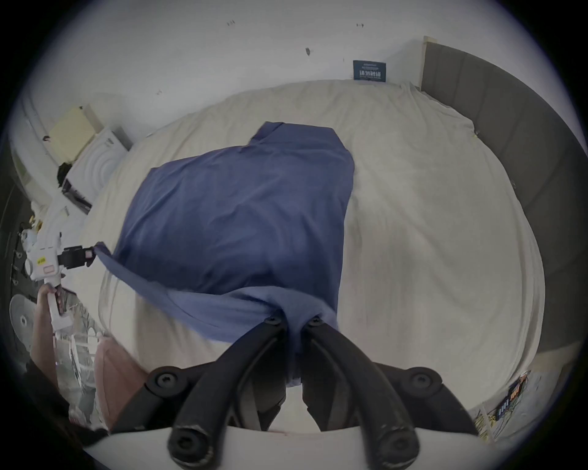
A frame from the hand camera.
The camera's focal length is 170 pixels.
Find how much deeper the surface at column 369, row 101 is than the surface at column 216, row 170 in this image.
around 7.1 centimeters
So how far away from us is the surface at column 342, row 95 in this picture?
around 48.9 centimeters
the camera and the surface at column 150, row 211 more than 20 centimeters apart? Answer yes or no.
yes
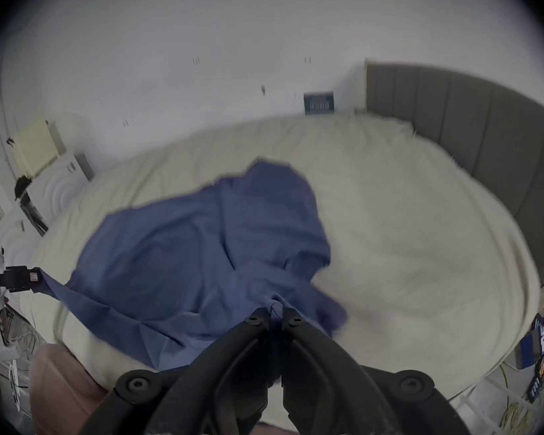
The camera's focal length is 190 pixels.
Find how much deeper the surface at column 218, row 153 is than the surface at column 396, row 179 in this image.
around 28.4 centimeters
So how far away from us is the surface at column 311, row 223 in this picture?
around 30.1 centimeters
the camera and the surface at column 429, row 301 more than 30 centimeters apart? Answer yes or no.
no
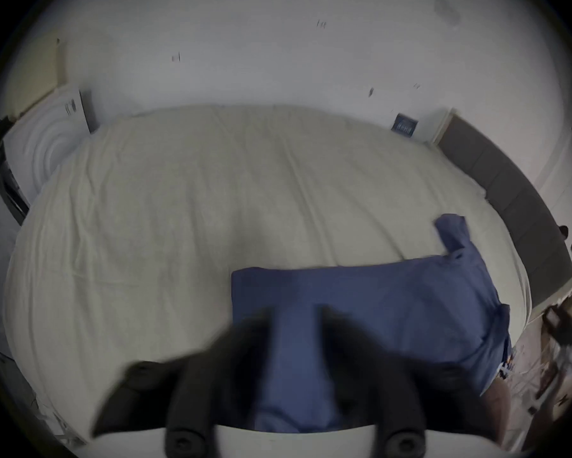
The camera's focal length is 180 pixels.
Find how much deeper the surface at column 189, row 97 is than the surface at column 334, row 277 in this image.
around 41.7 centimeters
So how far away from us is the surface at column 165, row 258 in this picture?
around 21.8 centimeters
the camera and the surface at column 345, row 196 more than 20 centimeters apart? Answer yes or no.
yes
